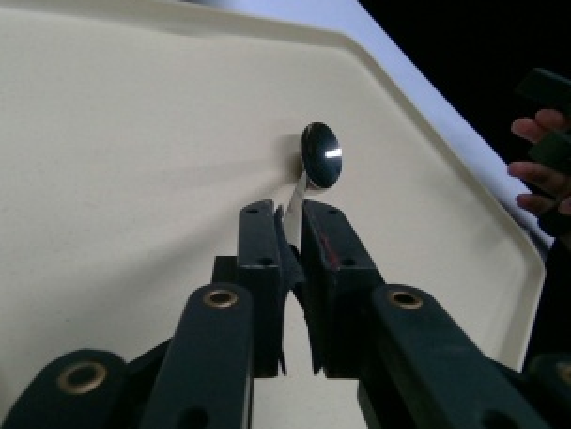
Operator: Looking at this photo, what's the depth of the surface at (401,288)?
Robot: 74 mm.
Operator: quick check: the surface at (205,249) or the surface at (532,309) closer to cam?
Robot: The nearer one is the surface at (205,249).
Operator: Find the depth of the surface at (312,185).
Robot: I'd estimate 222 mm.
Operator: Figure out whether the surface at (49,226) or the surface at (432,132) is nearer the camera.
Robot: The surface at (49,226) is closer.
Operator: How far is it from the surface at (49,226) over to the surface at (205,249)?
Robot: Straight line: 56 mm.
